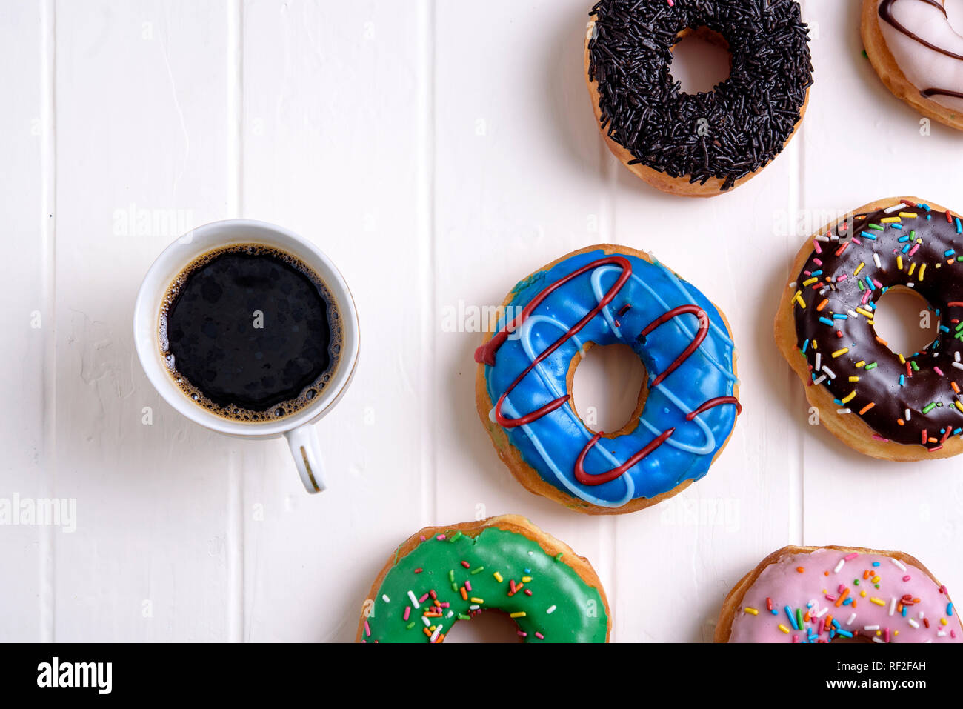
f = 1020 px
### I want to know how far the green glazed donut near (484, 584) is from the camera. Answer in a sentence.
Its depth is about 36.8 centimetres.

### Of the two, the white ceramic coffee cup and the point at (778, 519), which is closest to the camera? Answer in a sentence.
It's the white ceramic coffee cup.

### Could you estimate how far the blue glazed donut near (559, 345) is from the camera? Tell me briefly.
About 36.9 centimetres.

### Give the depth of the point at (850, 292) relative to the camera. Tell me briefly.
38.3 centimetres from the camera.

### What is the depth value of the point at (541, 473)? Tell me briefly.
Approximately 37.1 centimetres.

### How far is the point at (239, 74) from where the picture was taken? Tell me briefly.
39.9 centimetres.

